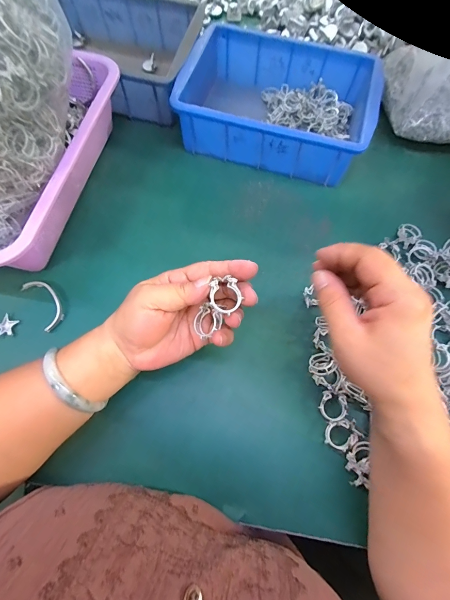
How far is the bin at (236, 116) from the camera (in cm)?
40.8
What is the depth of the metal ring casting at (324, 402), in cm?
29.2
